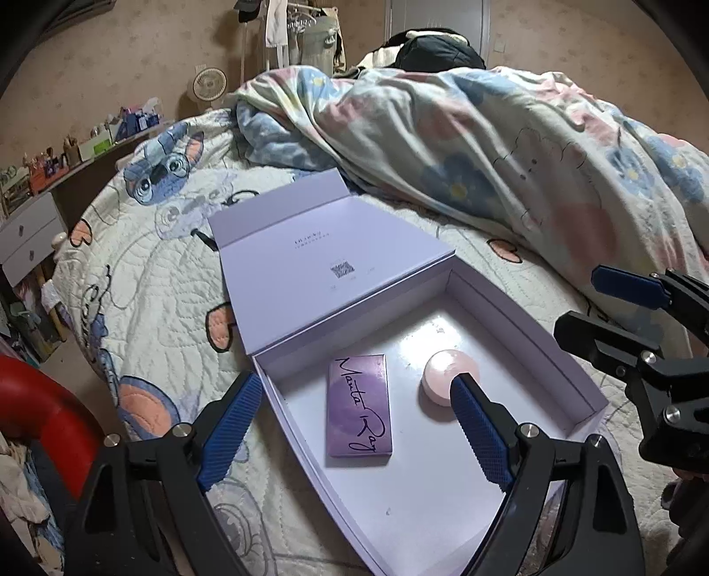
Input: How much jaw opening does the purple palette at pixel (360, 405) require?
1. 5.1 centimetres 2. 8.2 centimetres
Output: 1. 5.1 centimetres
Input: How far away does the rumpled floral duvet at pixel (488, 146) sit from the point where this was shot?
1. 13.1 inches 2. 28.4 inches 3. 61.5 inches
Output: 1. 13.1 inches
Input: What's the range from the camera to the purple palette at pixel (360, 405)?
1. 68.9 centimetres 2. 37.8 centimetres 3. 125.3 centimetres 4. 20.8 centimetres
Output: 4. 20.8 centimetres
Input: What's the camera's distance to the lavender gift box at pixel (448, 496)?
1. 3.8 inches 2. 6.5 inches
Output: 2. 6.5 inches
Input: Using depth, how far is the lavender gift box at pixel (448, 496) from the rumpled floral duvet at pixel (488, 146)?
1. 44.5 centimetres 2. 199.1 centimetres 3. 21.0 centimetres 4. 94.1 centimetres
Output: 1. 44.5 centimetres
